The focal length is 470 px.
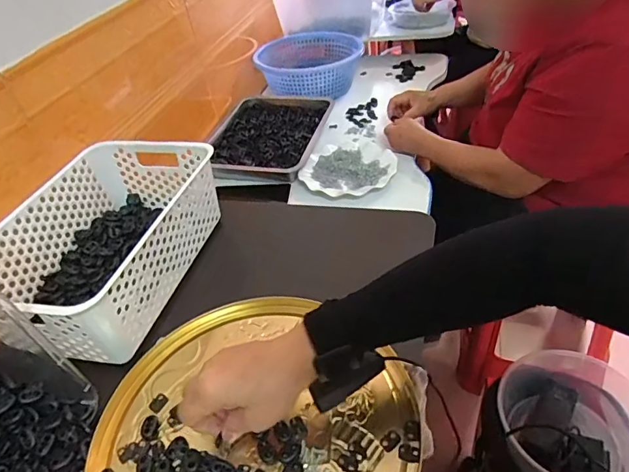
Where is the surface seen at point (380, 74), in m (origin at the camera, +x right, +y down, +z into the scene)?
(0.186, -0.457, 1.327)

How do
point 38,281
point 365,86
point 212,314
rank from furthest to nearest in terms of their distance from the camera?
point 365,86 → point 38,281 → point 212,314

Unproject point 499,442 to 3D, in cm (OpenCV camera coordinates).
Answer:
(31.8, 35.6, 80.6)

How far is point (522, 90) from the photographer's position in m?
0.72

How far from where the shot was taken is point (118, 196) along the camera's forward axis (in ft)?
2.40

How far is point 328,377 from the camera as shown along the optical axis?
1.246 feet

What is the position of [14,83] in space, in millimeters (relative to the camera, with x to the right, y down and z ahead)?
(-367, -187, 575)

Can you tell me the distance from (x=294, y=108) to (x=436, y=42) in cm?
51.3

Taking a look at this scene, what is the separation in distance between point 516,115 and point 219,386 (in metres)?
0.59

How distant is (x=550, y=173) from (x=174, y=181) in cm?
58.2

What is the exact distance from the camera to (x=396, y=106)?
101.4 centimetres

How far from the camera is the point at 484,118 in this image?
811 mm

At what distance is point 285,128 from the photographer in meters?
1.08

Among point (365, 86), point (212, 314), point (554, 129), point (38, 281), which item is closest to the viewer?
point (212, 314)

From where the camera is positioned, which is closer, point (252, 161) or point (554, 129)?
point (554, 129)

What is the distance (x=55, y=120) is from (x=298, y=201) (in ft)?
1.39

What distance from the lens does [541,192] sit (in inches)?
31.95

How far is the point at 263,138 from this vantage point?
1.06 metres

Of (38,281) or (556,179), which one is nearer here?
(38,281)

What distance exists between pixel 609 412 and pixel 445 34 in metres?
1.06

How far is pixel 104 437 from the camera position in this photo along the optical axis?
0.45 m

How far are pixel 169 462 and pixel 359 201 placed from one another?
1.842 feet

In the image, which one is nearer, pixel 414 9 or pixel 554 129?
pixel 554 129
